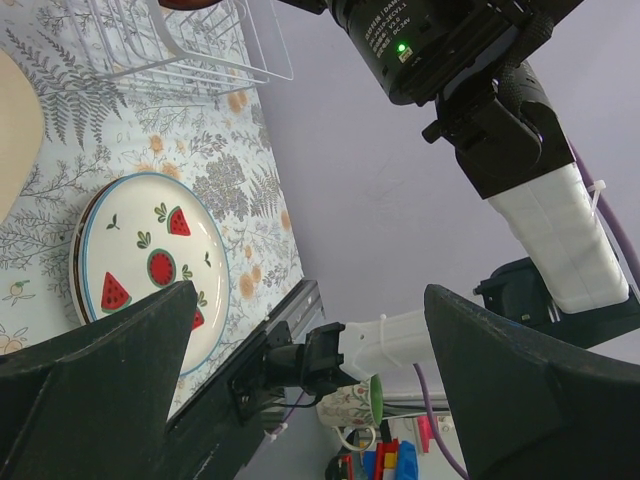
Of point column 69, row 358 and point column 291, row 265, the one in front from the camera's view is point column 69, row 358.
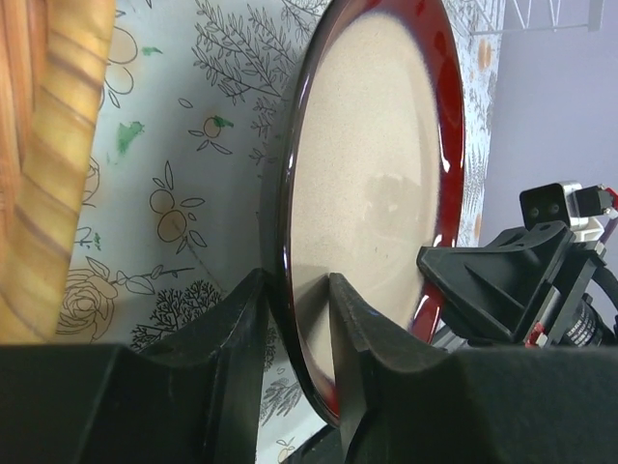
Of point column 437, row 172 and point column 545, row 188, the one in front from the camera's view is point column 437, row 172.
